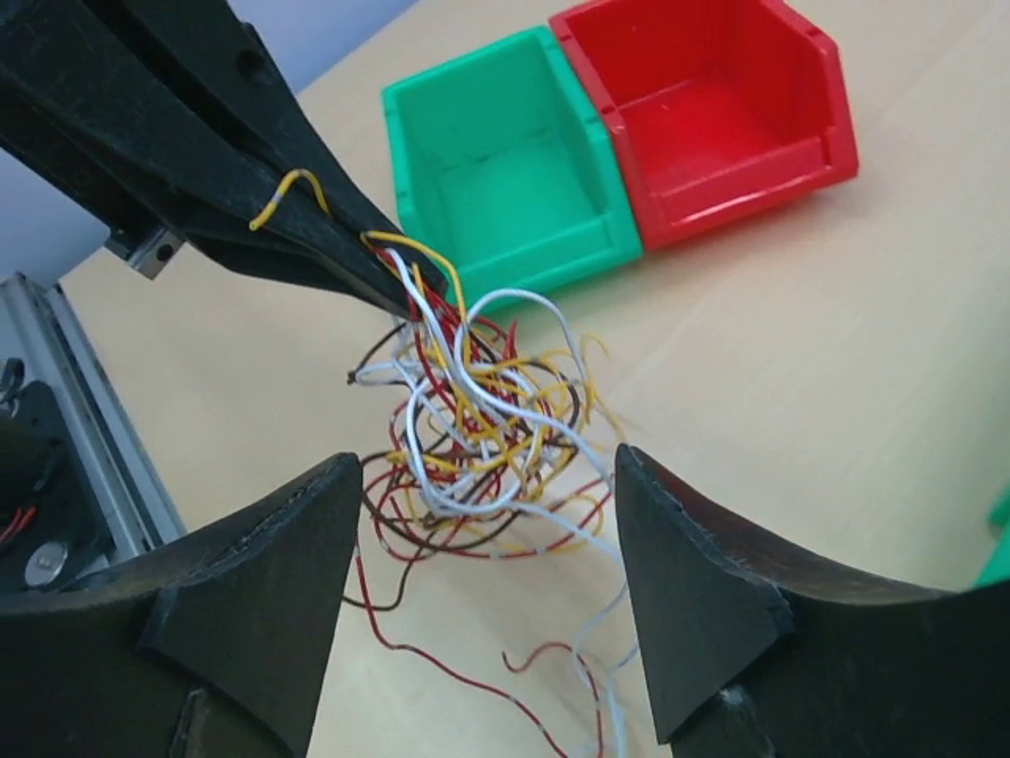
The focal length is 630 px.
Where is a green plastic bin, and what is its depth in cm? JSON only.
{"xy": [507, 174], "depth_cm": 45.5}
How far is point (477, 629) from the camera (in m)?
0.286
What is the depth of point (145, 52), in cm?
14.8
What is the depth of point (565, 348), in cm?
35.7
